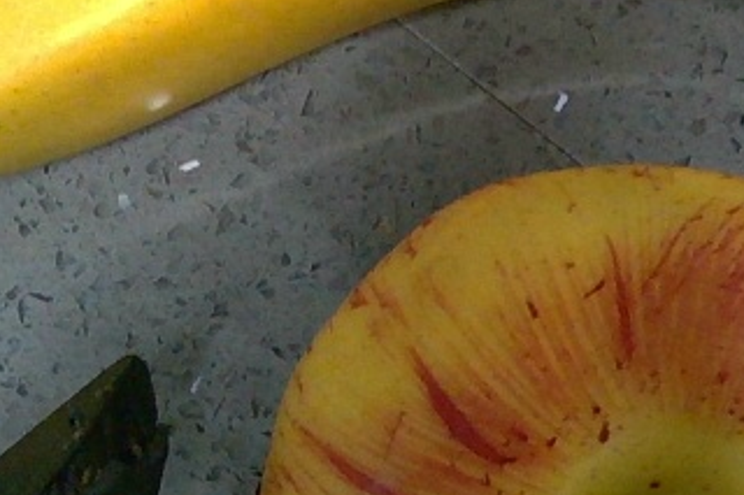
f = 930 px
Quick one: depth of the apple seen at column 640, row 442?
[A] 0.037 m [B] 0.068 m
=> [B] 0.068 m
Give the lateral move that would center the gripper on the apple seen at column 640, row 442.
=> Right: 0.006 m.
